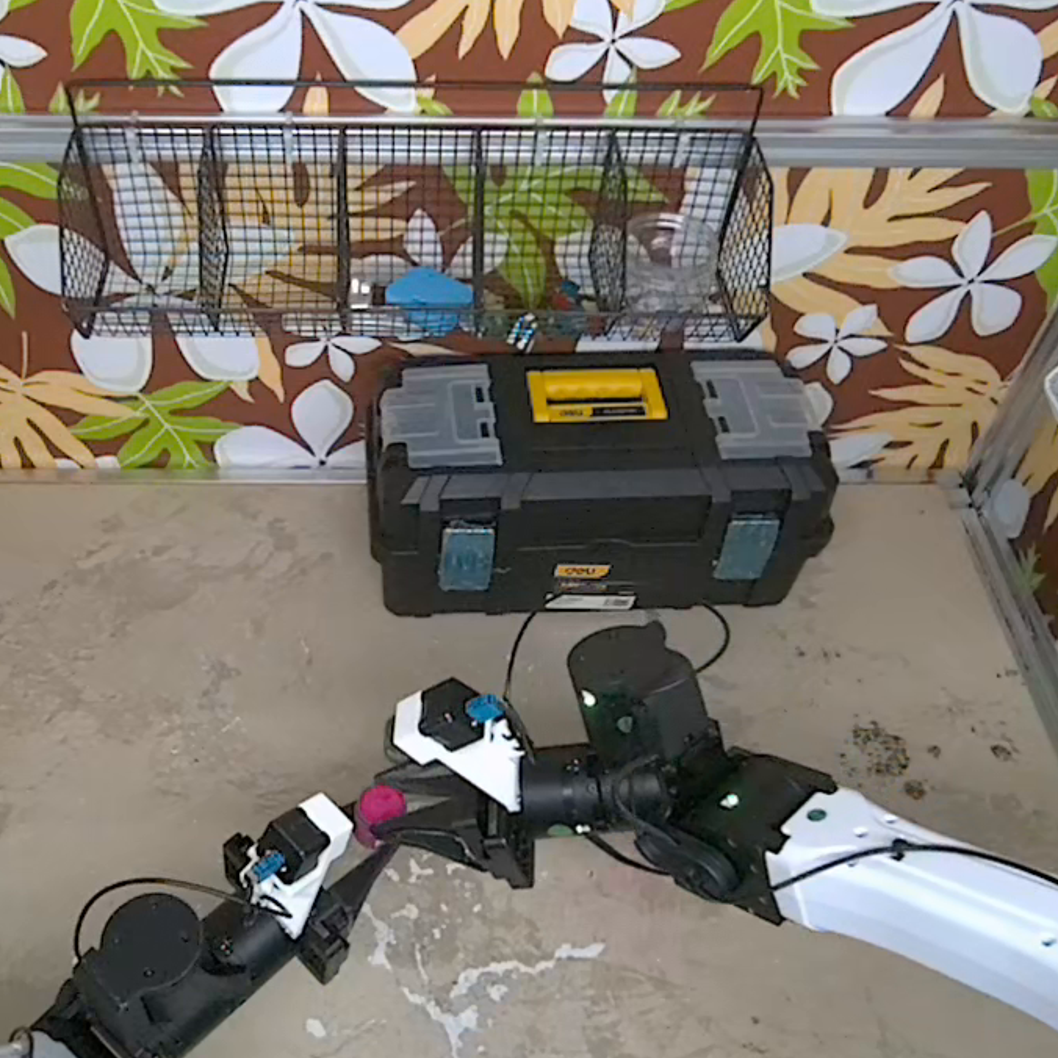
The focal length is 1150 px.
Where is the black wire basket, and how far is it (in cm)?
(351, 212), 98.6 cm
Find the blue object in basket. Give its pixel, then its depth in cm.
(437, 301), 95.9 cm
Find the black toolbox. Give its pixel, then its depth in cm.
(498, 481), 98.6 cm
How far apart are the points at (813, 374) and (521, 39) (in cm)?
47.7
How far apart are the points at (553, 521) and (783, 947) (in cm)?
39.5
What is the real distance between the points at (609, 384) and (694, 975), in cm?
52.1
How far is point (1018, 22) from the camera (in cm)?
89.5
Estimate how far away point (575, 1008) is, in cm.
88.1
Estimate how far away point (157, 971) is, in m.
0.623
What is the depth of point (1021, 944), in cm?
49.4
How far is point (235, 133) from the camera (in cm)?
93.3
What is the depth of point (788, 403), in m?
1.062
